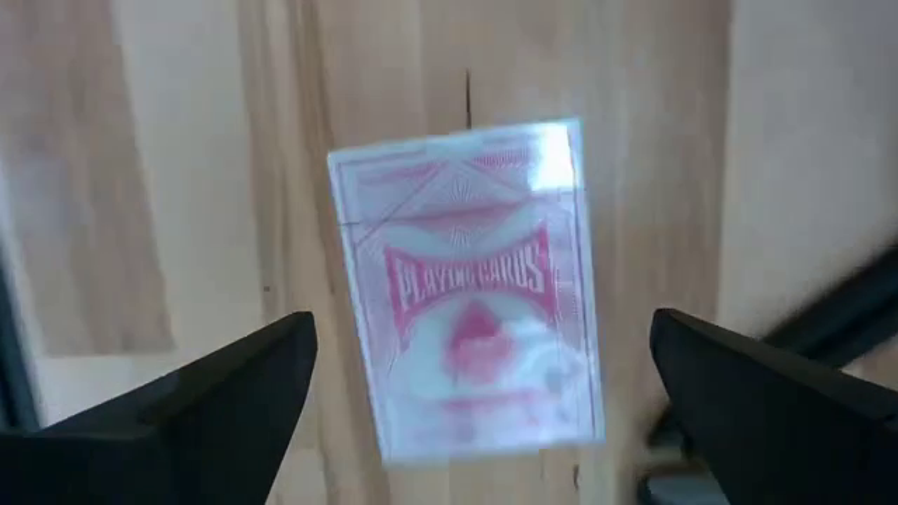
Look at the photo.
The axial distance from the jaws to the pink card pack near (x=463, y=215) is 0.02 metres.
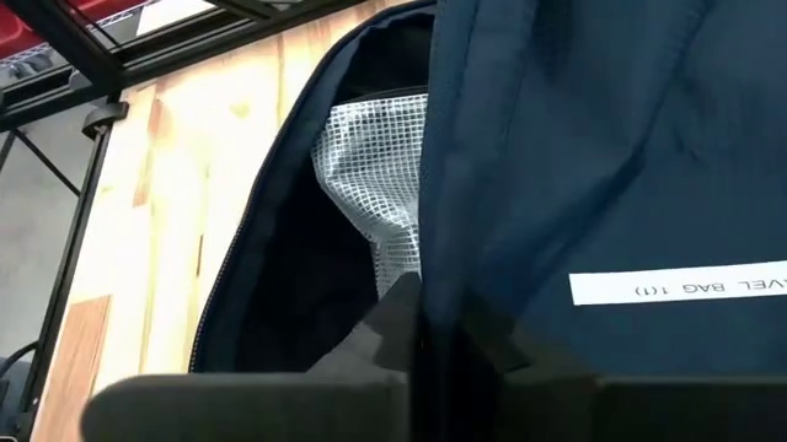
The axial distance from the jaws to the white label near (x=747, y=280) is 0.04 metres.
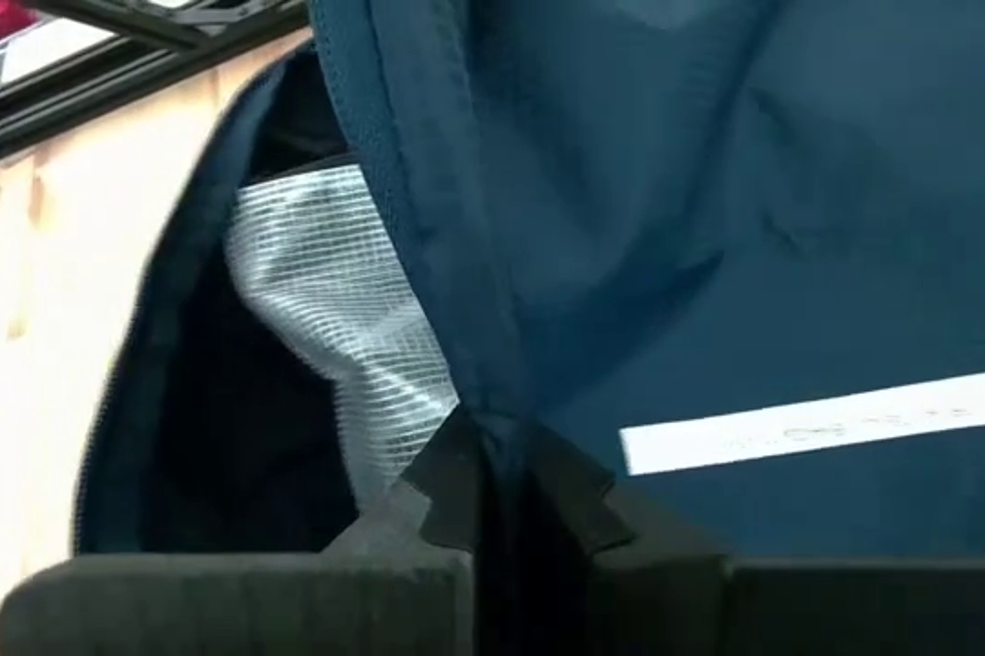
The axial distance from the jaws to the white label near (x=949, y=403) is 0.05 metres.
